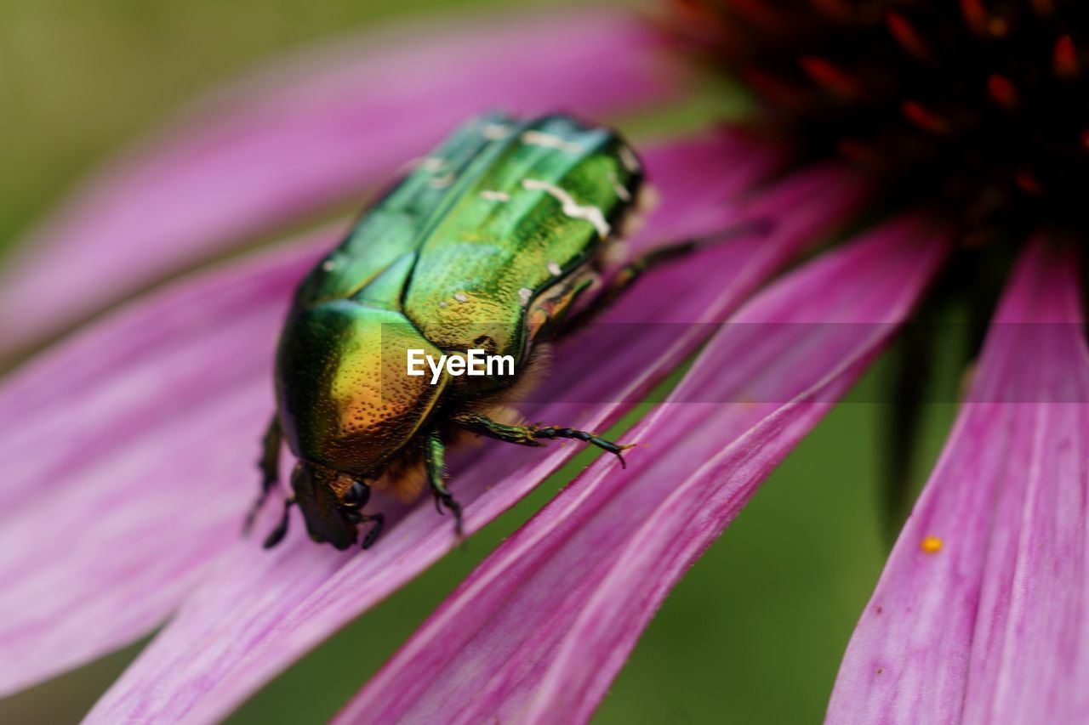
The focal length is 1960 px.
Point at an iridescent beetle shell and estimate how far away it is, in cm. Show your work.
Pixel: (439, 299)
Edge pixels: (272, 541), (586, 127)
Apparent span = sqrt((586 - 272)^2 + (541 - 127)^2) = 520 px
Physical span: about 1.6 cm
Depth = focal length * physical span / apparent span = 1960 * 1.6 / 520 = 6.0 cm
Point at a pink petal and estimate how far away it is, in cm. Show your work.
Pixel: (488, 478)
Edge pixels: (90, 717), (847, 178)
Apparent span = sqrt((847 - 90)^2 + (717 - 178)^2) = 929 px
Physical span: about 2.9 cm
Depth = focal length * physical span / apparent span = 1960 * 2.9 / 929 = 6.1 cm
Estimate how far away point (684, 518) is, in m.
0.05
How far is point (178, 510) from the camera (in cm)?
6.7
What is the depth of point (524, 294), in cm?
6.0
